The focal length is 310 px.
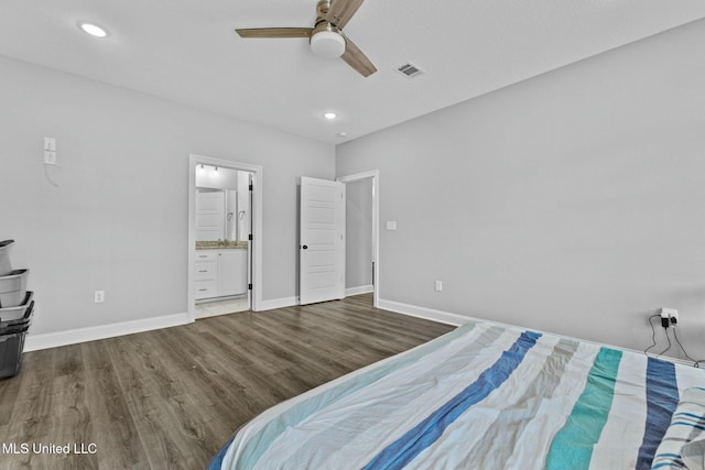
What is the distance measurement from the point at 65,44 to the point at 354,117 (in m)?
2.99

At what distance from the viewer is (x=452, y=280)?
391 centimetres

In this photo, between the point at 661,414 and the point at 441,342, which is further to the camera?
the point at 441,342

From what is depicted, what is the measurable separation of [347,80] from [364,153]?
184 cm

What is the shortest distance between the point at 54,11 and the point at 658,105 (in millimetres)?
4826

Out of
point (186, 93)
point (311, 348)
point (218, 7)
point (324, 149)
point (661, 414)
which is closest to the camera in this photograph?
point (661, 414)

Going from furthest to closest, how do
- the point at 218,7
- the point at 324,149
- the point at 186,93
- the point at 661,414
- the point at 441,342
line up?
the point at 324,149 > the point at 186,93 > the point at 218,7 > the point at 441,342 > the point at 661,414

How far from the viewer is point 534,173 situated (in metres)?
3.24

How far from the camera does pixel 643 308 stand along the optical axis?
263cm

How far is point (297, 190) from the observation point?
5.07m

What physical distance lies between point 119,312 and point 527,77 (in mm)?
5096

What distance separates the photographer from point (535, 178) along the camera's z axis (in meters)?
3.23

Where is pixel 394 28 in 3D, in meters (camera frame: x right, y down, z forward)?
(0.34, -1.67, 2.51)

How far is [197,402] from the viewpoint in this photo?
205 centimetres

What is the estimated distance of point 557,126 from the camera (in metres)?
3.09

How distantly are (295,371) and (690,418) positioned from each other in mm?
2244

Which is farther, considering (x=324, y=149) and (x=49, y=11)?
(x=324, y=149)

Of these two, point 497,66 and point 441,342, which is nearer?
point 441,342

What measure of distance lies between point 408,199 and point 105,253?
146 inches

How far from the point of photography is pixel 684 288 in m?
2.47

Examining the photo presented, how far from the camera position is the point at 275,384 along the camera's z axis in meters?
2.29

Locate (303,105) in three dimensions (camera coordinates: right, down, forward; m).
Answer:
(-0.62, -1.64, 3.91)

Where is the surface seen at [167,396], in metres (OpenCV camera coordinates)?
(-1.26, 1.10, 2.12)
